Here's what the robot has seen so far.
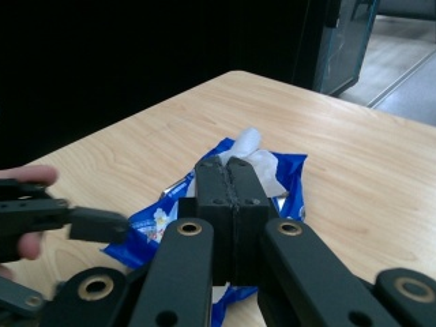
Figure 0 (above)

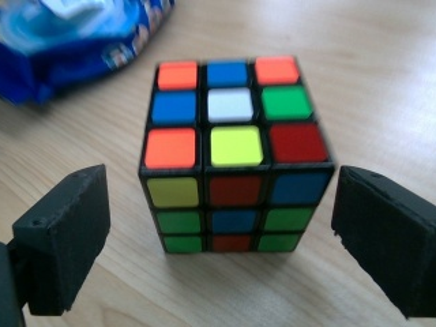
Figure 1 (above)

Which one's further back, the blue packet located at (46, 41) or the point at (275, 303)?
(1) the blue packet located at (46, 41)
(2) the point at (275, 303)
(1) the blue packet located at (46, 41)
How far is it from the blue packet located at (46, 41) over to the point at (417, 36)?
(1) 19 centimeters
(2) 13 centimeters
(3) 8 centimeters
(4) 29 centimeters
(4) 29 centimeters
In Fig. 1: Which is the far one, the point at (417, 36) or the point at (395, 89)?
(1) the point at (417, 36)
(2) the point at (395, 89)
(1) the point at (417, 36)
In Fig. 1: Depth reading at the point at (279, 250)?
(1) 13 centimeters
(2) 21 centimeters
(1) 13 centimeters
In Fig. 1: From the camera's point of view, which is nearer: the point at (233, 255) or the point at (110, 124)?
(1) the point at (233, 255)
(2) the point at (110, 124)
(1) the point at (233, 255)
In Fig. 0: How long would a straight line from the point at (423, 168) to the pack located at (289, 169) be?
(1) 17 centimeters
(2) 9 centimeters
(1) 17 centimeters
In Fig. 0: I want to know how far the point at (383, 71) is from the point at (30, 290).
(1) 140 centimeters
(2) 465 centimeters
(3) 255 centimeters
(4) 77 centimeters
(3) 255 centimeters
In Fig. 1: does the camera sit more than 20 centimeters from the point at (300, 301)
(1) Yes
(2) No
(2) No
